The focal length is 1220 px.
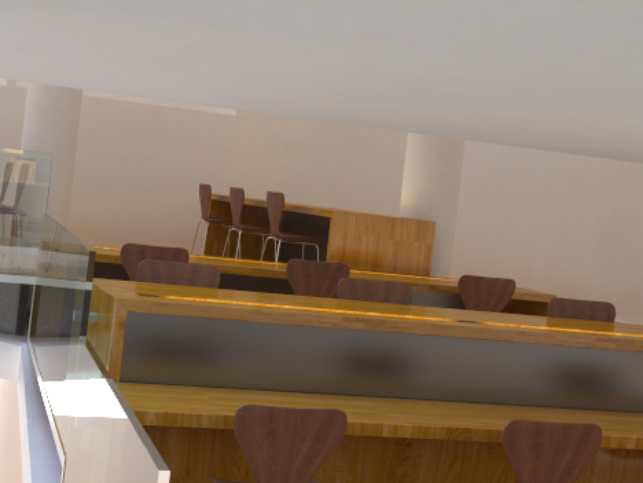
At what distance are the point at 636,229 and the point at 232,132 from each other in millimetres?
4124

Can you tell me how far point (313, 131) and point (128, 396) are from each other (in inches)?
311

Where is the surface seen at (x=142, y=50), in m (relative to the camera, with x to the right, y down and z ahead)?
(-0.25, -0.26, 1.66)

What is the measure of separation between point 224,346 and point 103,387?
3.63 feet

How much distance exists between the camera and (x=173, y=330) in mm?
4642

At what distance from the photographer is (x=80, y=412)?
13.8 feet

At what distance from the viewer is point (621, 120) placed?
6.42 ft

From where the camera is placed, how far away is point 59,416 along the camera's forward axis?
4.94 m

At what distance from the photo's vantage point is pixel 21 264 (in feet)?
24.6

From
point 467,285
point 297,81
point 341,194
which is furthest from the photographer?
point 341,194

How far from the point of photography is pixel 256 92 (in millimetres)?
2191

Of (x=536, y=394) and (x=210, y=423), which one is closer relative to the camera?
(x=210, y=423)

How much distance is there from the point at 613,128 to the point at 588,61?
2.84 feet

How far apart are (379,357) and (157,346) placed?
0.92 m

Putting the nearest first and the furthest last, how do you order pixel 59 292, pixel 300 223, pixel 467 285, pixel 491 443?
1. pixel 491 443
2. pixel 59 292
3. pixel 467 285
4. pixel 300 223

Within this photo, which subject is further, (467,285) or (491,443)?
(467,285)

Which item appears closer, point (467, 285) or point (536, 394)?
point (536, 394)

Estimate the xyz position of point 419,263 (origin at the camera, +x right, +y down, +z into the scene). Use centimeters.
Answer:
(67, 15, 846)

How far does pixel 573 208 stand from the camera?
400 inches

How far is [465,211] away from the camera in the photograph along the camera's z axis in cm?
1194

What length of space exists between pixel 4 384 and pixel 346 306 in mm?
4783

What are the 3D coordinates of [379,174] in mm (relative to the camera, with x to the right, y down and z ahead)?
(584, -680, 12279)

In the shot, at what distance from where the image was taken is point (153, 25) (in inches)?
54.4
